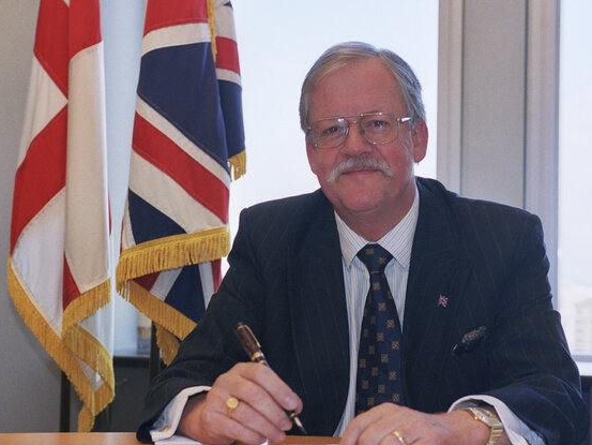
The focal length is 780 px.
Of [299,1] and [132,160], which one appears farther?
[299,1]

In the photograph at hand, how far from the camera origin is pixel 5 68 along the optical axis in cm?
324

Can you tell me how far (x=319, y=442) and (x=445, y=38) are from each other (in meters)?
2.14

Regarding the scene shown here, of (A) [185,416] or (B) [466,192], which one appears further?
(B) [466,192]

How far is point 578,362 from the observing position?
299cm

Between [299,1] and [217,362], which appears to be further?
[299,1]

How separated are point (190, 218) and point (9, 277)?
2.29ft

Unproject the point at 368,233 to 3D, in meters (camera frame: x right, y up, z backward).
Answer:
(0.19, -0.03, -2.04)

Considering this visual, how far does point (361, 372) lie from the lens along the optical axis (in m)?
1.85

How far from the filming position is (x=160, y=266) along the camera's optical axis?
9.01 feet

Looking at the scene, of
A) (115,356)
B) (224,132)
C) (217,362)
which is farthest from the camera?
(115,356)

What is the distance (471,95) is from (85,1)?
1553 mm

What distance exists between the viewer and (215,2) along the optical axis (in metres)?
3.03

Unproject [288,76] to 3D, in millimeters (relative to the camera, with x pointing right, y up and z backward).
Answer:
(-34, 653, -3492)

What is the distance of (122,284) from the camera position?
281 cm

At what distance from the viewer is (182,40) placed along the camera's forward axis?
2887 millimetres

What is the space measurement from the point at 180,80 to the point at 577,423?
189cm

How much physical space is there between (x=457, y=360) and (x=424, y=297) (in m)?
0.16

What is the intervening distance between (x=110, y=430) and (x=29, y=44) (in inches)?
65.5

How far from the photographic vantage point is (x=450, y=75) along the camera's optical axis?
3.19m

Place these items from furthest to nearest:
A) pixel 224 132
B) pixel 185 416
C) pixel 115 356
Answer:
pixel 115 356
pixel 224 132
pixel 185 416

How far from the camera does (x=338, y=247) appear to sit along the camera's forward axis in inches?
78.9

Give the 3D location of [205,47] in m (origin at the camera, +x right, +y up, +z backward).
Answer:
(-0.34, 0.65, -2.90)
